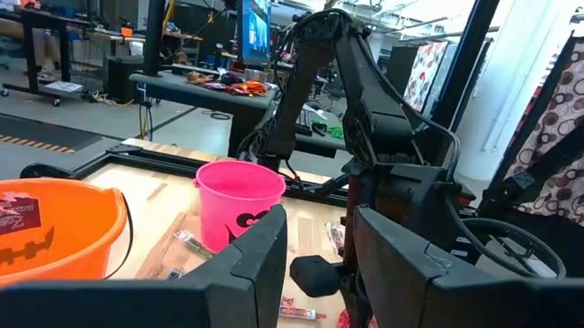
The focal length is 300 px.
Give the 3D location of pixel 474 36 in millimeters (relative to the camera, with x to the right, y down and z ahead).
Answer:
(364, -264, 593)

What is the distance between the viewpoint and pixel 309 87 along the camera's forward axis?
1.868 feet

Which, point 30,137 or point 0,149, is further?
point 30,137

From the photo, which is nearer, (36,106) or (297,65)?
(297,65)

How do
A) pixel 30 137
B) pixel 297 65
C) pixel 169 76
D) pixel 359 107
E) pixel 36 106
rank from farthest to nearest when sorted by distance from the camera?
pixel 36 106, pixel 30 137, pixel 169 76, pixel 297 65, pixel 359 107

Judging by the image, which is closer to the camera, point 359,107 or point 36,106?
point 359,107

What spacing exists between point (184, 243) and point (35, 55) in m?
4.51

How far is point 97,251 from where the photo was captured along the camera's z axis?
25.9cm

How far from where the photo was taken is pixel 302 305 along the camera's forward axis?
41.7 centimetres

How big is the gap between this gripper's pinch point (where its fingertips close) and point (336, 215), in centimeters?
59.6

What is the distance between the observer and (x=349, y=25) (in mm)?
412

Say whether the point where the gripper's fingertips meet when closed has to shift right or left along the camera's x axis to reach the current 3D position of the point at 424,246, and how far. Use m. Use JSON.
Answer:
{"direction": "right", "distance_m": 0.022}

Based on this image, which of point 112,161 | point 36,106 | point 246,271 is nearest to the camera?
point 246,271

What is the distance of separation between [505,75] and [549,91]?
1198 millimetres

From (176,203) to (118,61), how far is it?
4.29m

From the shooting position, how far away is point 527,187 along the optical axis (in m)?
0.71

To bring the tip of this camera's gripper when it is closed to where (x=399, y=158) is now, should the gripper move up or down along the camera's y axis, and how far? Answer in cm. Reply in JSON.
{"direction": "up", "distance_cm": 2.8}

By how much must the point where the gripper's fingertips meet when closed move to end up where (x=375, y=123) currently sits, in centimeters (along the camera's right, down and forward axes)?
(8.1, -6.8, 22.3)

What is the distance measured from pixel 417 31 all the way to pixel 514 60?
1.81 metres

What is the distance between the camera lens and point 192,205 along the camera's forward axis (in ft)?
1.96

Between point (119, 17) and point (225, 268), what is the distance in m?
5.80

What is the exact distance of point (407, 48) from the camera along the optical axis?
4.94 m

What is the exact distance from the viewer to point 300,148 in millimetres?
1041

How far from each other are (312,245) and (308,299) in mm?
137

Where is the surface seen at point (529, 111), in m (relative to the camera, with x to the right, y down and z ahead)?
(2.039, -0.480, 2.536)

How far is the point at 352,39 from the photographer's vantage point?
0.41 meters

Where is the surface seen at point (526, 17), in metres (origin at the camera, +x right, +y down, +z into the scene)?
(2.602, -1.679, 3.289)
